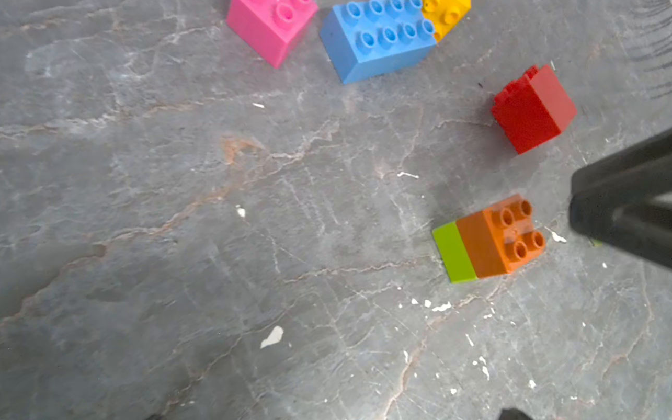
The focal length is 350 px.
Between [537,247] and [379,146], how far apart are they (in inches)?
3.79

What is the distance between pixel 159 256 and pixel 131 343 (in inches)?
1.27

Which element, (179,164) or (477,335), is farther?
(477,335)

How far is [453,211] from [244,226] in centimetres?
12.9

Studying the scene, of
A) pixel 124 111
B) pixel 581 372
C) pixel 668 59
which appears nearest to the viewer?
pixel 124 111

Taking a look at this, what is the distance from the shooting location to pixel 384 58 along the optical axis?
0.202 meters

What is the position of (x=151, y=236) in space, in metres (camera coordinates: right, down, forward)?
(-0.074, 0.010, 0.141)

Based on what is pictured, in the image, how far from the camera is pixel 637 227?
0.131 metres

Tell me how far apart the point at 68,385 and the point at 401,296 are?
0.477 ft

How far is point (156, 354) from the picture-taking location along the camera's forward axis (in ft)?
0.426

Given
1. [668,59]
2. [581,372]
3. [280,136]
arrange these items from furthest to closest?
1. [668,59]
2. [581,372]
3. [280,136]

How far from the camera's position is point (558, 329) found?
9.23 inches

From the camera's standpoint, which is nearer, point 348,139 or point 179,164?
point 179,164

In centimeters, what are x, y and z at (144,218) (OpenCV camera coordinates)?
(-7.7, 0.4, 14.1)

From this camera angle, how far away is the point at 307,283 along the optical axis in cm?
16.4

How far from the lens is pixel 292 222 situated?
0.170 m

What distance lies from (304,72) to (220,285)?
0.116 metres

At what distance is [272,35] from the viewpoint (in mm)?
174

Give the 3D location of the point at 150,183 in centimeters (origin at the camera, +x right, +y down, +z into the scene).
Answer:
(-7.7, -1.0, 14.6)

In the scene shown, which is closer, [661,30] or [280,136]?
[280,136]

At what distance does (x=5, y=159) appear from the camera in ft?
0.416

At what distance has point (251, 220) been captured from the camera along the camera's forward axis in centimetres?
16.1

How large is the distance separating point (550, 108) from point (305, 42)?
0.164 meters
